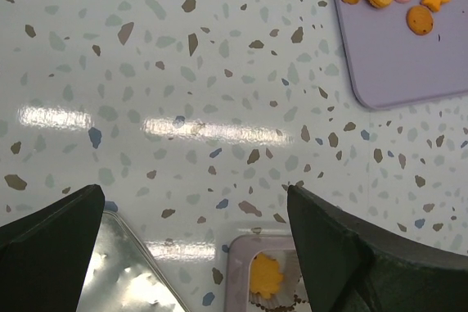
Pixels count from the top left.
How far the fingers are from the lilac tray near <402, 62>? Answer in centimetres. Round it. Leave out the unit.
42
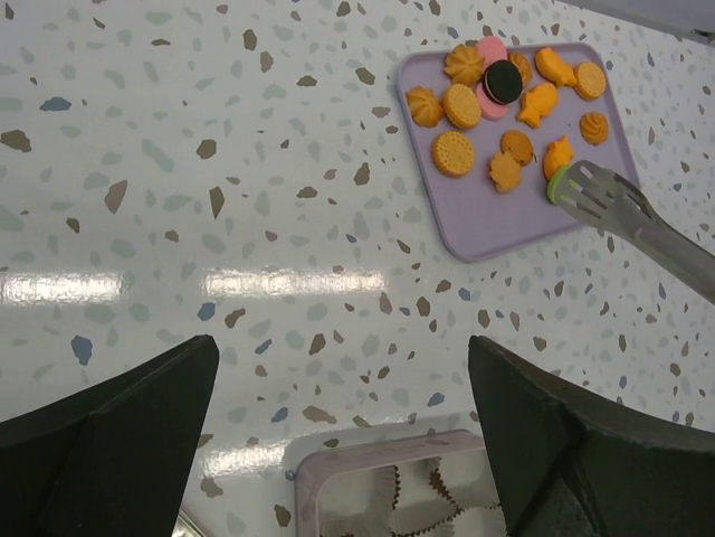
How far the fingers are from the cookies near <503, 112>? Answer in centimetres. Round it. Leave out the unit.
42
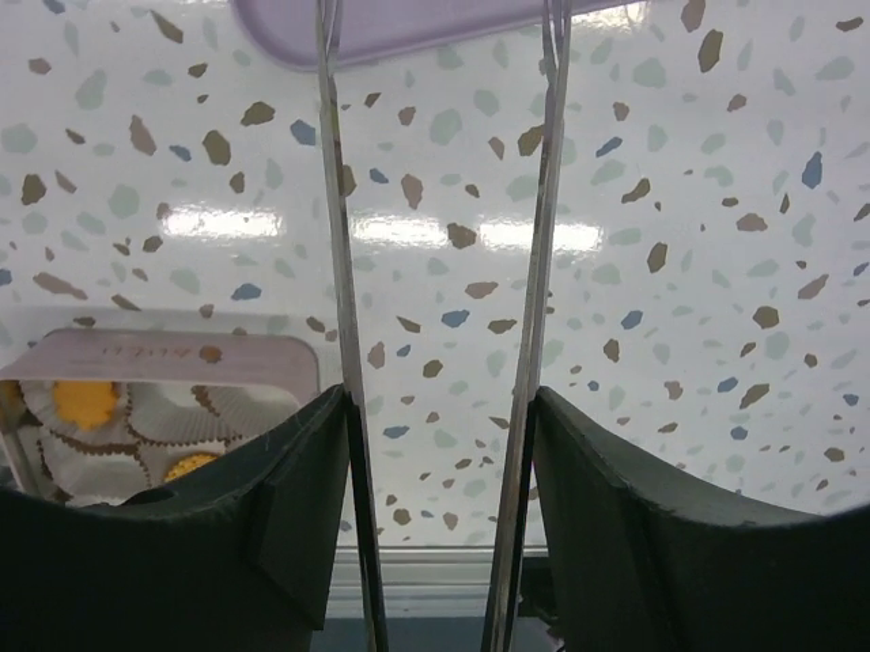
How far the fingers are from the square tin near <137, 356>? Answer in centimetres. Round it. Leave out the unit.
25
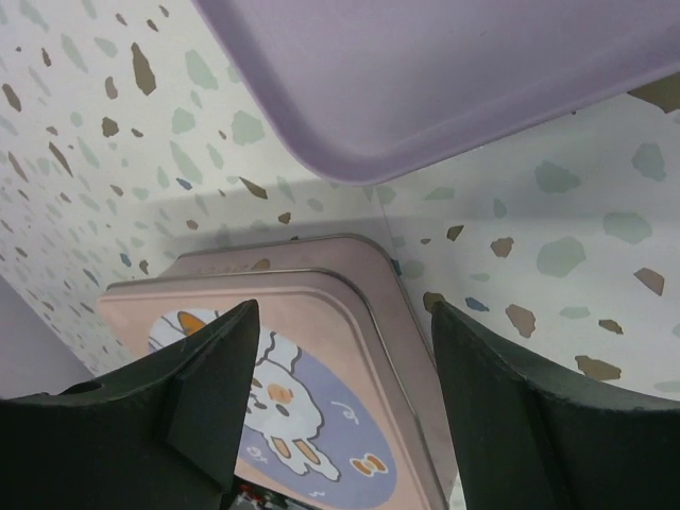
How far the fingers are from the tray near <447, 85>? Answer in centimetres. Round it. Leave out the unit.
9
